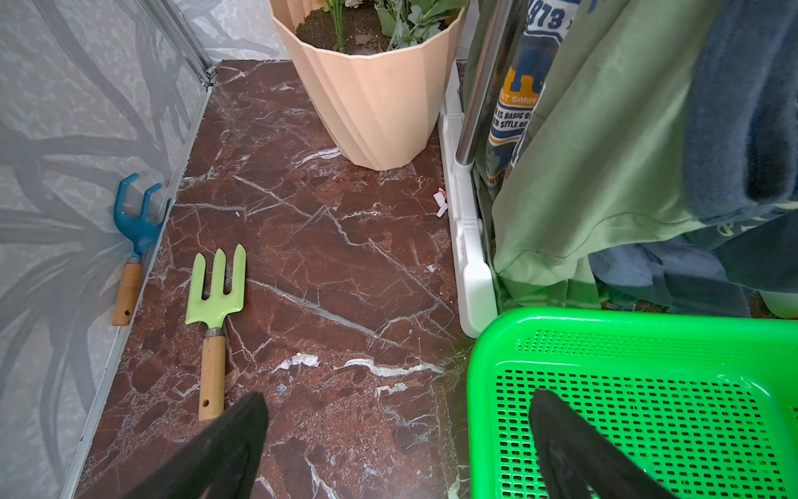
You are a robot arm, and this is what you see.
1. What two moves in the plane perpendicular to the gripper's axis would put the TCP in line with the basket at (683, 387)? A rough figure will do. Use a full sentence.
The alignment correction needed for the basket at (683, 387) in gripper coordinates is 31 cm to the right and 18 cm down.
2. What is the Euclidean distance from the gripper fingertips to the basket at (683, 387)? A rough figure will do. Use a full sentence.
The distance from the fingertips to the basket is 39 cm.
